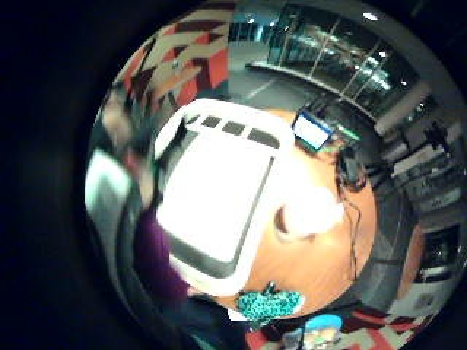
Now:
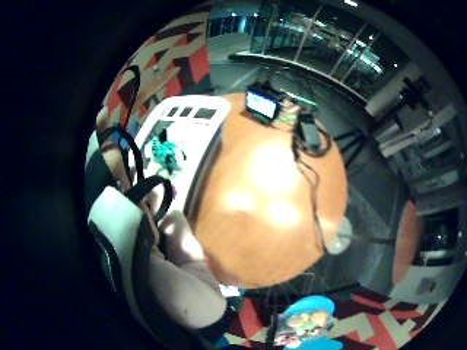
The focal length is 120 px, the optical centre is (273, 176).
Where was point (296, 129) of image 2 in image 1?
[340, 162]
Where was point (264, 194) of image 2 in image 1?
[313, 233]
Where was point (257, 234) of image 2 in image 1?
[303, 271]
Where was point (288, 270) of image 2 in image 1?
[324, 299]
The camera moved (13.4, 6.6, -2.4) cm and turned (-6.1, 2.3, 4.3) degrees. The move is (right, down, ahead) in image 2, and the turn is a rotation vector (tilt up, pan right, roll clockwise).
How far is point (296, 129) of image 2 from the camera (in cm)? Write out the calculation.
Same point in image 1: (340, 162)
Lens distortion: too large to triangulate
Depth ≈ 43.0 cm
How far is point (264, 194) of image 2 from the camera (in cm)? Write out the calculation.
Same point in image 1: (313, 233)
Lens distortion: too large to triangulate
Depth ≈ 34.2 cm
